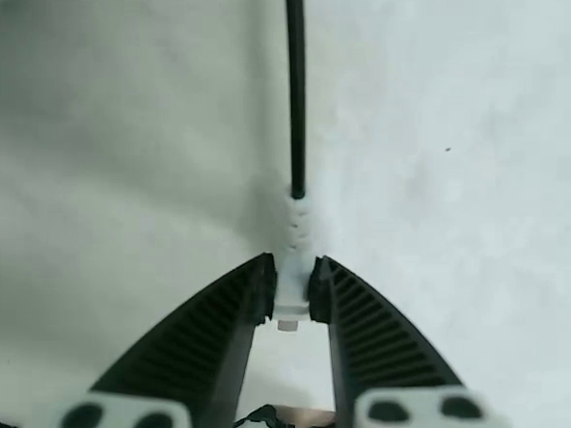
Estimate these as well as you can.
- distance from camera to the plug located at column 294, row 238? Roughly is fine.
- 0.13 m
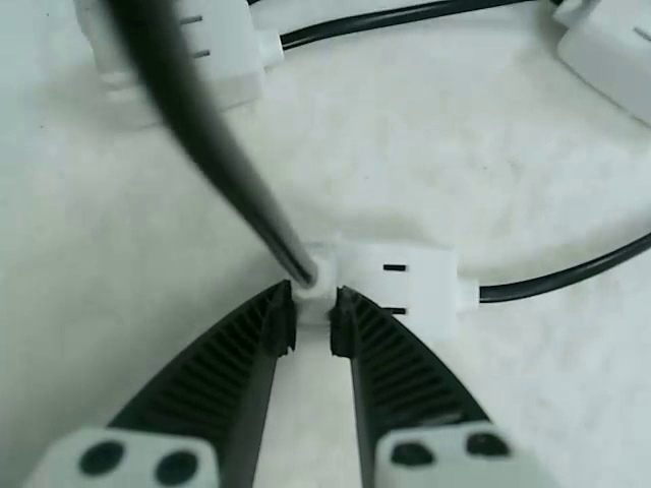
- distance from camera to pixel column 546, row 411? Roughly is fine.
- 0.13 m
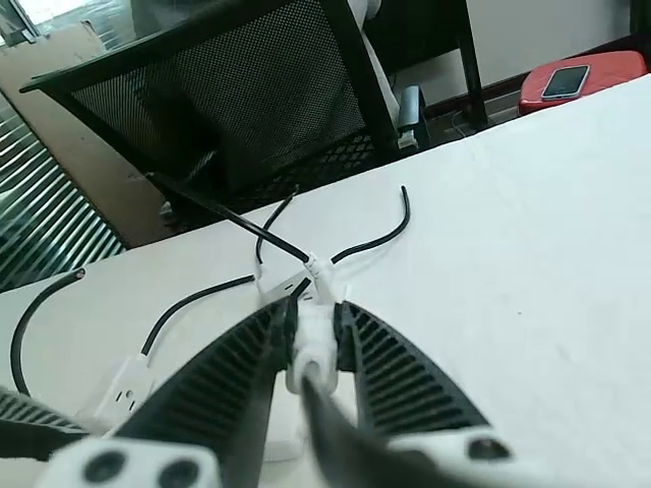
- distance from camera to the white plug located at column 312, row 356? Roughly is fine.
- 0.12 m
